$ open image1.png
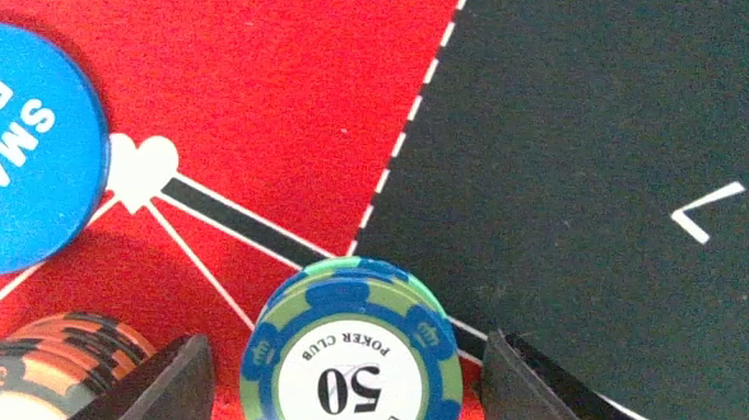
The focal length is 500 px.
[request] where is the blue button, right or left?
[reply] left
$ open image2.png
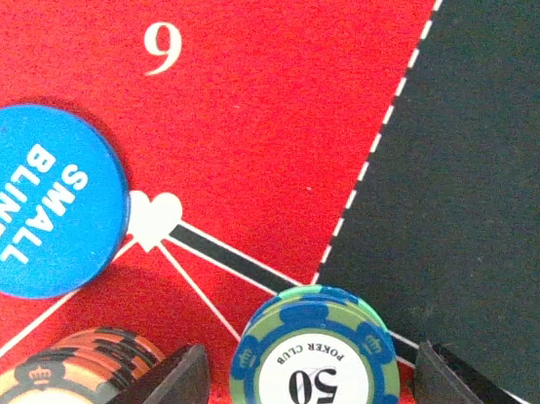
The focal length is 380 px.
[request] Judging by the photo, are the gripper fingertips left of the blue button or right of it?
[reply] right
